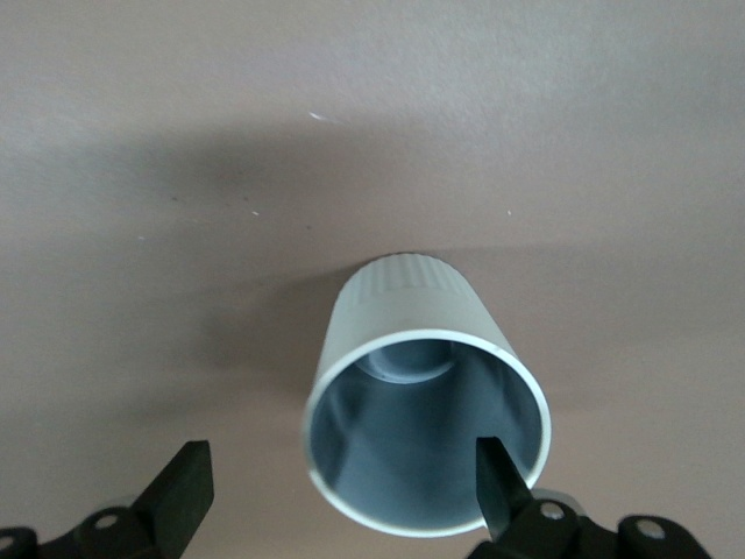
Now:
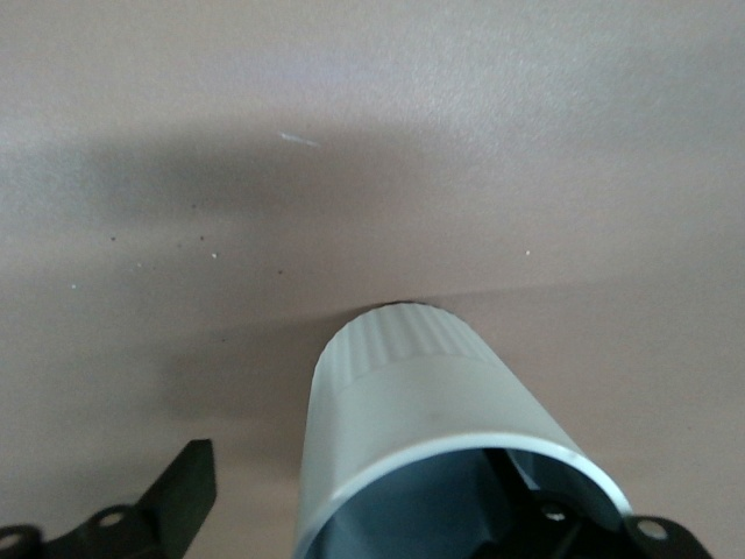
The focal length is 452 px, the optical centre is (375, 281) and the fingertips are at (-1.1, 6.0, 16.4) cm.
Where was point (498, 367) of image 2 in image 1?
[470, 299]
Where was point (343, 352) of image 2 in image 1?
[354, 288]
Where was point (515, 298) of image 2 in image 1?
[499, 251]
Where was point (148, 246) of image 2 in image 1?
[202, 205]
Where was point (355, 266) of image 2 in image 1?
[368, 222]
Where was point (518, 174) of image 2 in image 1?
[501, 148]
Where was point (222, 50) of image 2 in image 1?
[266, 46]
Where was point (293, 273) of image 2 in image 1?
[319, 228]
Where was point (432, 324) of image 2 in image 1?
[425, 268]
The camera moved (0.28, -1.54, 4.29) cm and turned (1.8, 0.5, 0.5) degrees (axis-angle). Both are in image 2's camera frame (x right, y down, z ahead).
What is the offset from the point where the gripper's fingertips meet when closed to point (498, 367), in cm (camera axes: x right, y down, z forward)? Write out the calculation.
Same point in image 1: (470, 299)
Lens distortion: small
Corrected for the turn = (470, 299) rotated by (-1.8, -0.5, -0.5) degrees = (466, 312)
Parallax in y = 312 - 367 = -55 px
Pixels from centre = 312 - 281 = 31 px
Depth = (focal length * move down - pixels from centre * move ahead) / parallax = (452 * (-1.54) - 31 * 4.29) / (-55) = (-696.08 - 132.99) / (-55) = -829.07 / (-55) = 15.1 cm
Right of the camera = (x - centre x) * depth / focal length = (498 - 375) * 15.1 / 452 = 4.1 cm
Down from the camera = (y - centre y) * depth / focal length = (367 - 281) * 15.1 / 452 = 2.9 cm
From the fingertips = (right, down, depth) - fingertips = (4.1, 2.9, 15.1) - (-1.1, 6.0, 16.4) = (5.2, -3.1, -1.3) cm
If I closed now, would that point be between the fingertips? no
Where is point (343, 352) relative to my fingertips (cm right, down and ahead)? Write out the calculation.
Same point in image 1: (354, 288)
Lens distortion: small
Corrected for the turn = (354, 288) rotated by (-1.8, -0.5, -0.5) degrees = (350, 302)
Parallax in y = 302 - 352 = -50 px
Pixels from centre = 302 - 281 = 21 px
Depth = (focal length * move down - pixels from centre * move ahead) / parallax = (452 * (-1.54) - 21 * 4.29) / (-50) = (-696.08 - 90.09) / (-50) = -786.17 / (-50) = 15.7 cm
Right of the camera = (x - centre x) * depth / focal length = (343 - 375) * 15.7 / 452 = -1.1 cm
Down from the camera = (y - centre y) * depth / focal length = (352 - 281) * 15.7 / 452 = 2.5 cm
From the fingertips = (right, down, depth) - fingertips = (-1.1, 2.5, 15.7) - (-1.1, 6.0, 16.4) = (0.0, -3.5, -0.7) cm
If I closed now, would that point be between the fingertips? no
